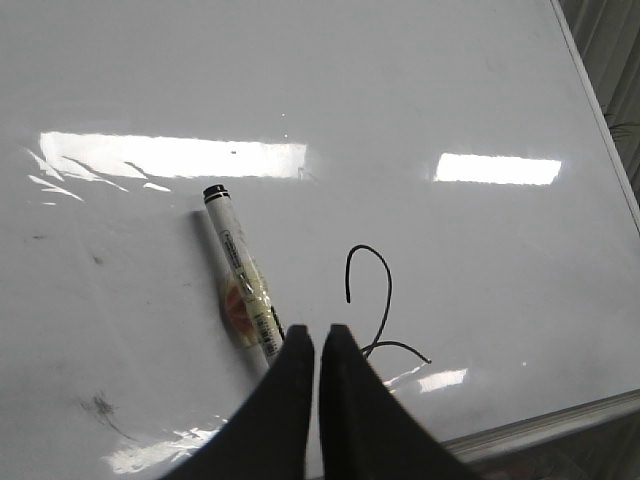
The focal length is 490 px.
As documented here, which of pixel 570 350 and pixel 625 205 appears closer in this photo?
pixel 570 350

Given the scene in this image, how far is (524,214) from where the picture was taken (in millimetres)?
481

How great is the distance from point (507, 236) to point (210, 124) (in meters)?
0.29

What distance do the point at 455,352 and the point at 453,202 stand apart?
0.427ft

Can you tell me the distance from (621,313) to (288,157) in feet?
1.30

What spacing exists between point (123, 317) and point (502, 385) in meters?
0.29

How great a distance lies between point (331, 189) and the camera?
36.6 cm

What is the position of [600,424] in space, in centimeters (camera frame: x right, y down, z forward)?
(24.4, 18.0, 43.0)

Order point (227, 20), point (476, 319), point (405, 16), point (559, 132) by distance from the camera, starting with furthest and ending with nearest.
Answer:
1. point (559, 132)
2. point (405, 16)
3. point (476, 319)
4. point (227, 20)

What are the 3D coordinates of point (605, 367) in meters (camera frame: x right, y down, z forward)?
(0.269, 0.141, 0.467)

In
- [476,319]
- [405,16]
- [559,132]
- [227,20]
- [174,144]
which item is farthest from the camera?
[559,132]

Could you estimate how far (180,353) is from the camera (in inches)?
10.64

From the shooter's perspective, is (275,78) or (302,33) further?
(302,33)

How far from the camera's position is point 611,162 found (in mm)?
609

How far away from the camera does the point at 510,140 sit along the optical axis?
508 millimetres

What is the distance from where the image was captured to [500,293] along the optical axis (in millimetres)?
425

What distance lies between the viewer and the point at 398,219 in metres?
0.39

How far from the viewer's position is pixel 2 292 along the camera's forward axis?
237 millimetres

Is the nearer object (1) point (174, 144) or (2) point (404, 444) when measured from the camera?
(2) point (404, 444)

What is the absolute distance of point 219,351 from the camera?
0.922 feet

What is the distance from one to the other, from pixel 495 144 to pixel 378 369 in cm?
27.3

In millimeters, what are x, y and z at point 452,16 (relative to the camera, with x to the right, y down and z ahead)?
(141, -215, 528)

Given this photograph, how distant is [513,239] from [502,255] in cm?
2.7
